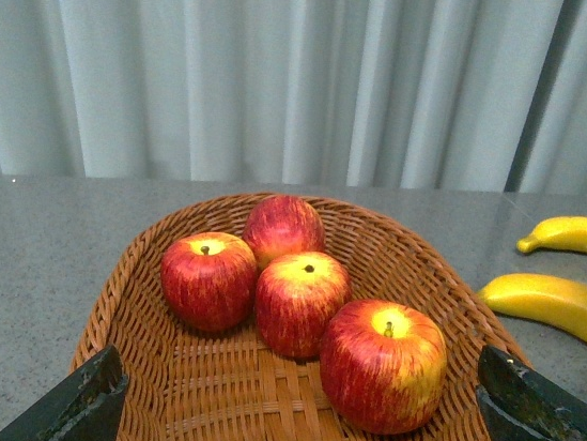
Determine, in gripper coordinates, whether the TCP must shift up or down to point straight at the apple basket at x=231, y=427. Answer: down
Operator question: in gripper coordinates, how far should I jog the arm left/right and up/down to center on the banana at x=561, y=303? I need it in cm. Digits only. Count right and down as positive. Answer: (24.2, 13.2)
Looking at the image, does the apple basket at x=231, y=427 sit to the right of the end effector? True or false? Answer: false
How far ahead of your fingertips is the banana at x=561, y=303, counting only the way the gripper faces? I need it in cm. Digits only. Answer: 20.3
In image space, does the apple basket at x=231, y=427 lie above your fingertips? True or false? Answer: false
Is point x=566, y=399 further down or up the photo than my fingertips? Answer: down
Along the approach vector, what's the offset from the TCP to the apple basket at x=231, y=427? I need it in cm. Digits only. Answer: 9.0
